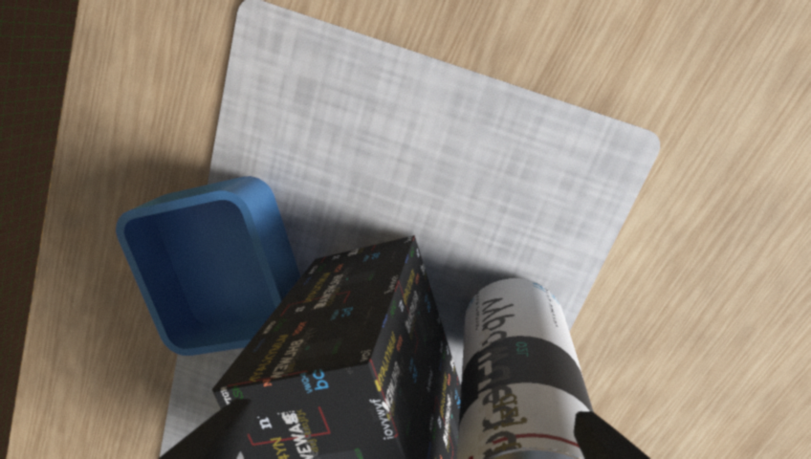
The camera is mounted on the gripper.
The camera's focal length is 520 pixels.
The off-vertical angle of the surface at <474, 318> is 0 degrees.
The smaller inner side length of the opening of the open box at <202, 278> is 2.7 inches.
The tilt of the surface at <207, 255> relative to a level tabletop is 0 degrees.
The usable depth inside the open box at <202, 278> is 1.0 inches.
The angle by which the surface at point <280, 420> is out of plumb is 90 degrees.
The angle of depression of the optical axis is 69 degrees.
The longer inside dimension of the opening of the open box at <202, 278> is 3.0 inches.
